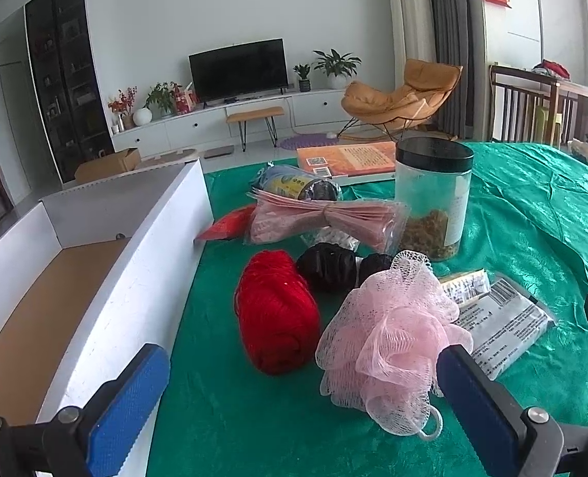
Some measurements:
| the red yarn ball at (277, 310) to the white box at (56, 273) dist | 40.8 centimeters. |
| depth to the red yarn ball at (277, 310) | 22.6 centimeters. |
| viewer distance to the white box at (56, 273) | 40.1 centimeters. |
| greater camera distance (the surface at (119, 83), the surface at (109, 202)) | The surface at (119, 83). |
| camera range to the surface at (272, 386) | 22.6 centimeters. |
| the surface at (392, 397) depth from viewpoint | 16.1 centimeters. |
| the surface at (324, 31) distance from viewpoint | 250.5 centimeters. |
| straight-line distance the surface at (272, 386) to the surface at (250, 72) | 296.7 centimeters. |
